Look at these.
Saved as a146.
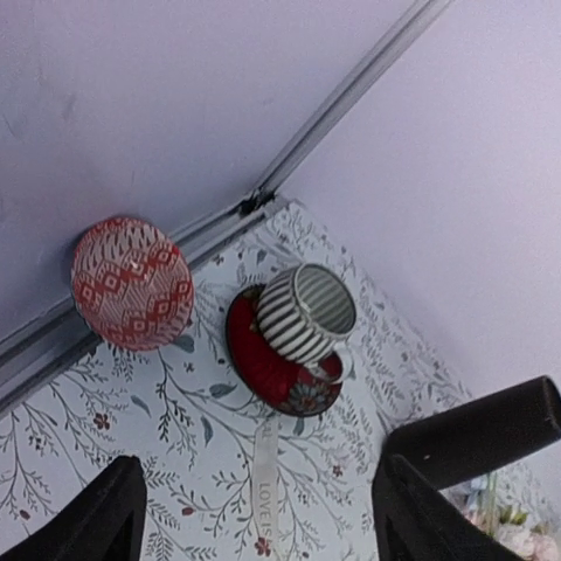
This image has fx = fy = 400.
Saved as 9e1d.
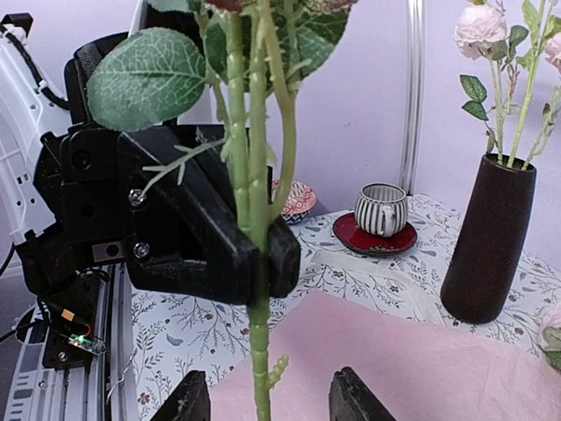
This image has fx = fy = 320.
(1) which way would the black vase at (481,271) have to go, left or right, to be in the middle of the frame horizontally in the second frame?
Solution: left
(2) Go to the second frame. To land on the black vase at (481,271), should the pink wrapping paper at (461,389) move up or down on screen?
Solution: up
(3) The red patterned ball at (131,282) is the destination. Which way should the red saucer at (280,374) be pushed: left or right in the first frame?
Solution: left
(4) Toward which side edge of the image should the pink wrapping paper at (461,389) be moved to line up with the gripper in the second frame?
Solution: left
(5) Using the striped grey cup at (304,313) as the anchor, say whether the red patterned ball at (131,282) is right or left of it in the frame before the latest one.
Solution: left
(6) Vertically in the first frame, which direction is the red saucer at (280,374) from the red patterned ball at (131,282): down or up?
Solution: down
